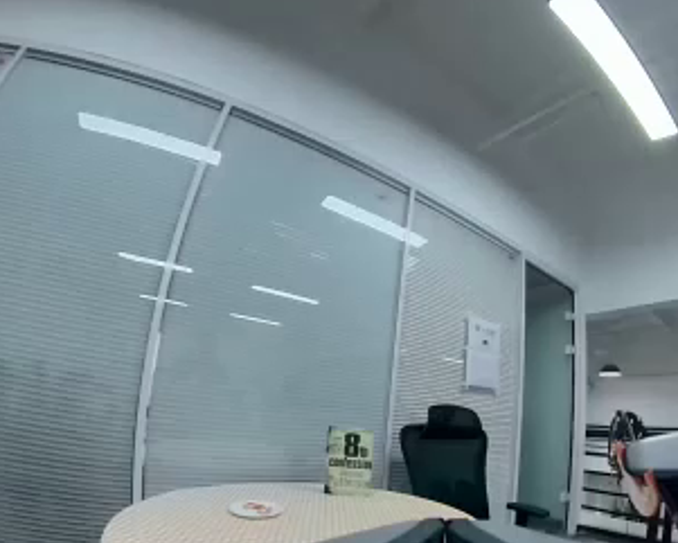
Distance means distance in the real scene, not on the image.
<question>Calculate the distance from pixel column 174, row 140 to pixel column 233, row 426.</question>
<answer>About 1.26 m apart.</answer>
<question>In this picture, how far from the camera is pixel column 192, row 366?</question>
<answer>1.33 m from the camera.</answer>
<question>What's the range from the camera to pixel column 233, row 426?</question>
<answer>1.31 m or so.</answer>
<question>Which one is farther, camera-wise: pixel column 645, row 145 or pixel column 174, row 140?</question>
<answer>It would be pixel column 645, row 145.</answer>
<question>How far back from the lens is pixel column 634, row 190?</question>
<answer>Somewhere near 2.58 m.</answer>
<question>Less than 5 m from the camera: is that where pixel column 580, row 111 is?</question>
<answer>yes</answer>
<question>Find the depth of pixel column 264, row 73.</question>
<answer>About 1.85 m from the camera.</answer>
<question>In the actual world, pixel column 580, row 111 is how far from pixel column 192, row 366?</question>
<answer>Somewhere around 3.14 m.</answer>
